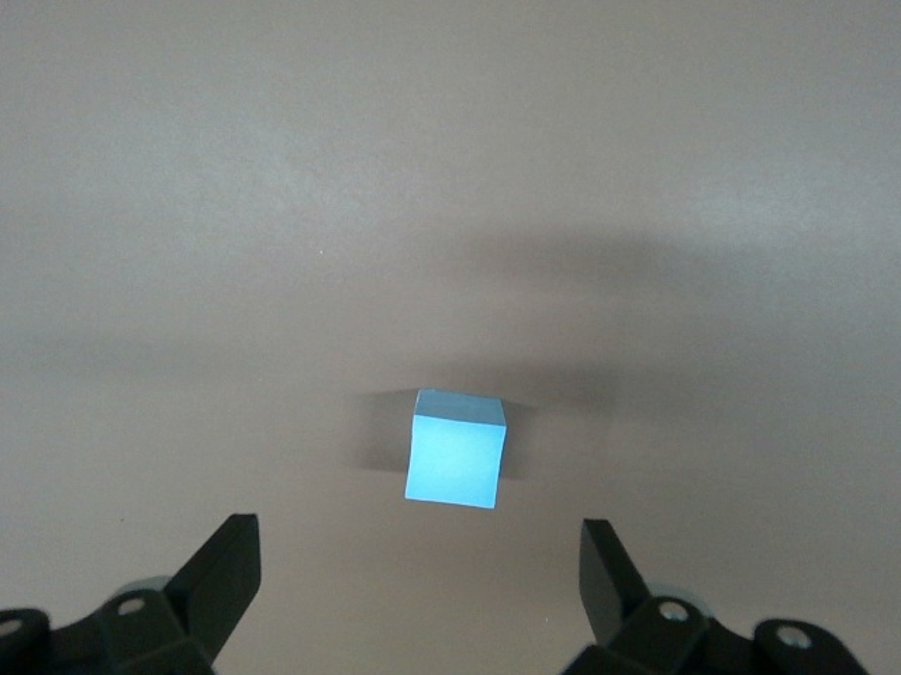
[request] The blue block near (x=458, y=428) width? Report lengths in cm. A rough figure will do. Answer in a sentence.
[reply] To grasp the blue block near (x=458, y=428), the gripper must open about 6 centimeters.
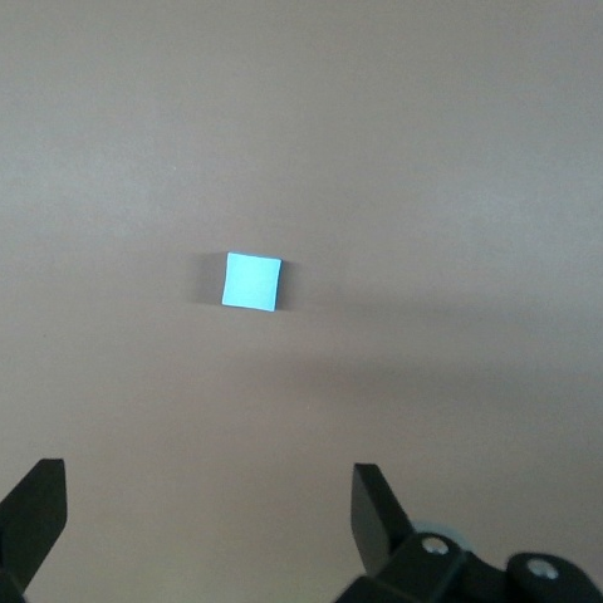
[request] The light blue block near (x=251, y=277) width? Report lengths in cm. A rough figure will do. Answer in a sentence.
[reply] To grasp the light blue block near (x=251, y=277), the gripper must open about 6 centimeters.
